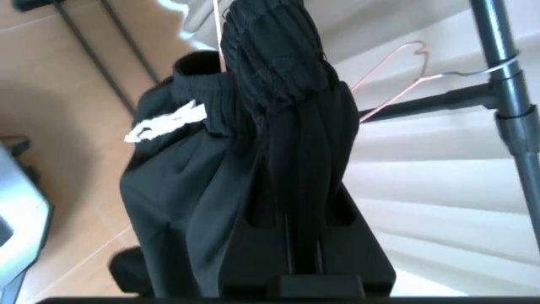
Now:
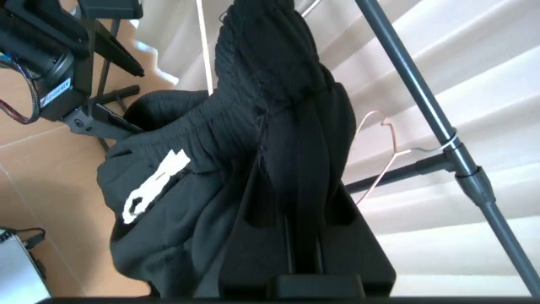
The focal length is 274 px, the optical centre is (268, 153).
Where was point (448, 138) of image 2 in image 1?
[502, 60]
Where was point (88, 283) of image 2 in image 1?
[86, 189]
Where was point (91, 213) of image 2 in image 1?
[81, 121]
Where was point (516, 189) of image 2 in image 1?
out of view
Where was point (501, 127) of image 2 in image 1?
out of view
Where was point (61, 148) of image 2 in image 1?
[36, 47]
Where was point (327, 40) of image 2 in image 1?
out of view
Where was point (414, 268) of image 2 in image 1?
[409, 197]
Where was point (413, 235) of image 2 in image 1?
[416, 165]
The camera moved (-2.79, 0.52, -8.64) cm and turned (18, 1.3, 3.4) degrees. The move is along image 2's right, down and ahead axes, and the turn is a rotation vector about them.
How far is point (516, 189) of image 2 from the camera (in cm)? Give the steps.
Match in image 1: out of view, so can't triangulate
Depth by eye ≈ 64.2 cm
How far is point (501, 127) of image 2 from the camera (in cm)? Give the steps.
Match in image 1: out of view, so can't triangulate
Depth by eye ≈ 60.3 cm
